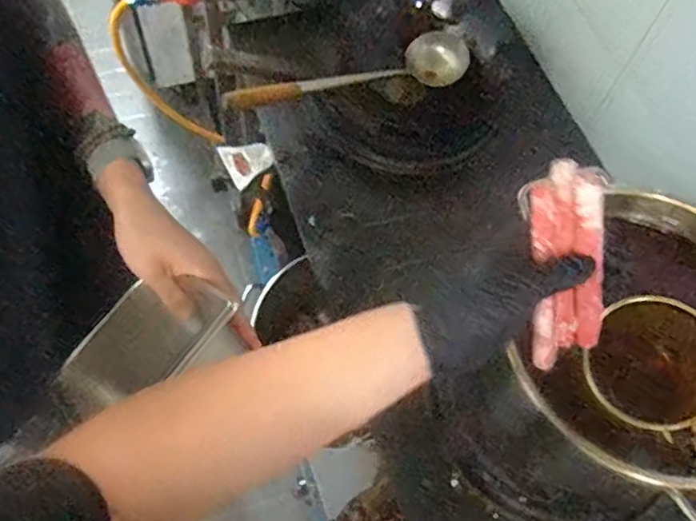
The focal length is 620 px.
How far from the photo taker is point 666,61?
837 millimetres

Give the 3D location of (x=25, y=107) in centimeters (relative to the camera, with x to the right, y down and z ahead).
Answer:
(-29.3, -13.9, 56.1)

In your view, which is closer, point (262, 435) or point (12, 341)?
point (262, 435)

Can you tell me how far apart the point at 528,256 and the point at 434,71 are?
0.682 metres

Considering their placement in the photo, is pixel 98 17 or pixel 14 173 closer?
pixel 14 173

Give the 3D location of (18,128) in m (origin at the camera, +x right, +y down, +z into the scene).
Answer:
(-0.303, -0.122, 0.569)

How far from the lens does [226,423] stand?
0.388 metres

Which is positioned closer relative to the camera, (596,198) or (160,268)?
(596,198)

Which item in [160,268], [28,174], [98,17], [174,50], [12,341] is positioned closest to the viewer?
[160,268]

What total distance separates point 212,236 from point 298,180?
80.1 centimetres

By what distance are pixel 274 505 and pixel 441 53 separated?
3.300ft

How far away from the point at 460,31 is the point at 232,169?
433 mm

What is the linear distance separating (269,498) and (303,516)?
0.089 m

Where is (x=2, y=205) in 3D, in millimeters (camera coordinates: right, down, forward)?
(-343, -55, 615)

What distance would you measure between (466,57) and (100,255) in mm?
654

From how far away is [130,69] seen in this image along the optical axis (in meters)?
1.649

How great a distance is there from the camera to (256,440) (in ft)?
1.298

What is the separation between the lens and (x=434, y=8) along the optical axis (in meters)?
0.991

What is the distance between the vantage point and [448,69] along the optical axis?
1034 mm

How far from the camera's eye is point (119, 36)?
1501 millimetres

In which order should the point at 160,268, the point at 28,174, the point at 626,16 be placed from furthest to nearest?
the point at 626,16
the point at 28,174
the point at 160,268

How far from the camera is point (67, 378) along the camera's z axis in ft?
1.903

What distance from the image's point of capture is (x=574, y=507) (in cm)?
75.7
